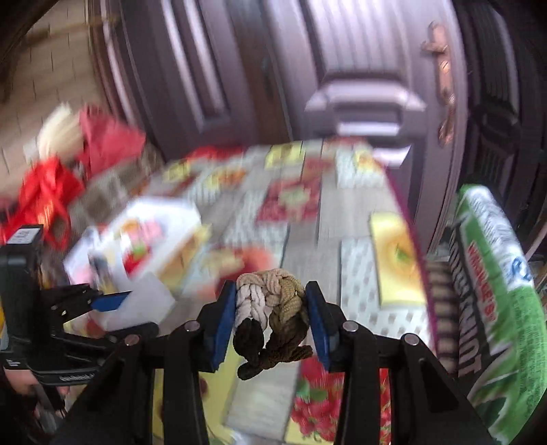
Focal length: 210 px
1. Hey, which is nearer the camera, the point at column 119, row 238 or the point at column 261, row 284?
The point at column 261, row 284
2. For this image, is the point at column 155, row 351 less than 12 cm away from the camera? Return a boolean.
True
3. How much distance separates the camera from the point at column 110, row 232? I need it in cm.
44.4 cm
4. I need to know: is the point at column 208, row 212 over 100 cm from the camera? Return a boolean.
False
